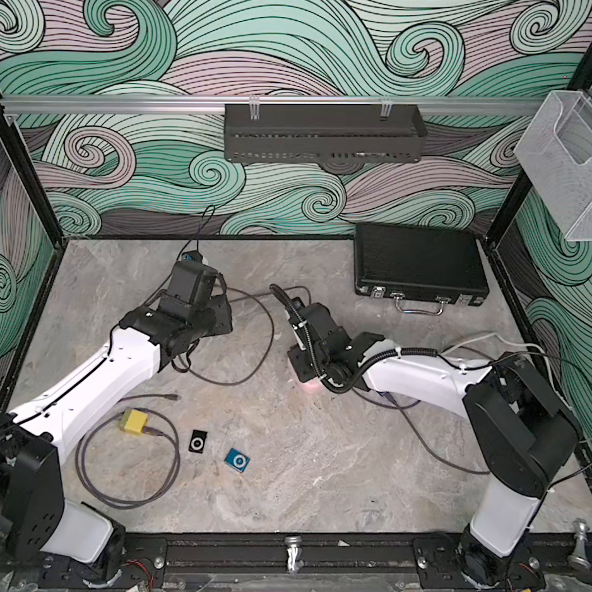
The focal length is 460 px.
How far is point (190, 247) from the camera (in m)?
1.221
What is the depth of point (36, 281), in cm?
117.5
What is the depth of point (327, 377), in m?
0.706
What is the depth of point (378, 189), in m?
1.176
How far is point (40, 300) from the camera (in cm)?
116.4
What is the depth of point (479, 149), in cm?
108.5
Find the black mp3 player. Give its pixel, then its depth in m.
(198, 438), 0.875 m
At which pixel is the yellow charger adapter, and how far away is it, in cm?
(136, 420), 89.1 cm
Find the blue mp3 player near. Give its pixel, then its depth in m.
(238, 459), 0.852 m
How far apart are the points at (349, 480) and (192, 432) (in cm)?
30.7
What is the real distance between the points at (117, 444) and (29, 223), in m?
0.608
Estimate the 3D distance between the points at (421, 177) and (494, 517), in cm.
78.7
